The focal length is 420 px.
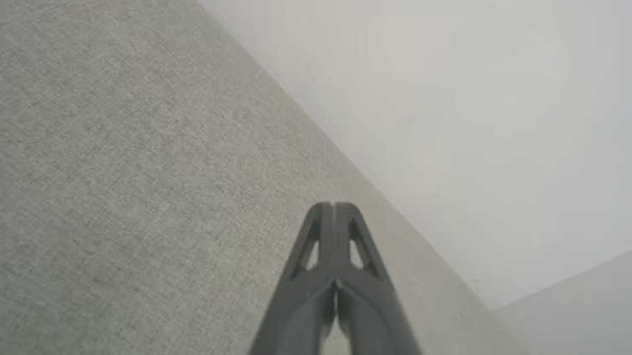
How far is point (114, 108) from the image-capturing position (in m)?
0.22

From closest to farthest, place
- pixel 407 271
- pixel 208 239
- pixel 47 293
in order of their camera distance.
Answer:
pixel 47 293, pixel 208 239, pixel 407 271

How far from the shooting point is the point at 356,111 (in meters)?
0.60

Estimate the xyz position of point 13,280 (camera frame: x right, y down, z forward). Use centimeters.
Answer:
(-10.5, 3.5, 14.9)

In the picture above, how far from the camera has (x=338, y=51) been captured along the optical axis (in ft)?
1.79

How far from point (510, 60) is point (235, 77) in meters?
0.39

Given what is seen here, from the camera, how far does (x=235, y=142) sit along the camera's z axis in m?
0.27

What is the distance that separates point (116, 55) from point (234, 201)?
0.11 metres

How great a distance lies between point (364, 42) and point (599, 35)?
30.2 cm

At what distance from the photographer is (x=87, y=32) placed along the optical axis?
23.3 centimetres

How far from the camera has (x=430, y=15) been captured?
503 millimetres

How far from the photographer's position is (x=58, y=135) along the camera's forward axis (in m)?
0.19

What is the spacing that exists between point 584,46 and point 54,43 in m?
0.57

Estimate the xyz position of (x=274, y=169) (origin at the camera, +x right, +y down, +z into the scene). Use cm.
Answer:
(-2.9, -0.7, 28.6)

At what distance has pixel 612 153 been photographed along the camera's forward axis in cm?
59.8

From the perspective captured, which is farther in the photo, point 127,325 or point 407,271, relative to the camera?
point 407,271

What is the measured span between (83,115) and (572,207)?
28.32 inches

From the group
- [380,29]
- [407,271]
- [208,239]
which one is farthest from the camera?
[380,29]

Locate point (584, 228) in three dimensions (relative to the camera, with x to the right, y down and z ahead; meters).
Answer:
(0.466, 0.090, 0.700)

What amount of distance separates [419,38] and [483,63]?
9.5cm

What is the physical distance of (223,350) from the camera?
19.2cm

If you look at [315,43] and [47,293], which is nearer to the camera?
[47,293]

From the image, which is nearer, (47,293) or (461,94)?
(47,293)
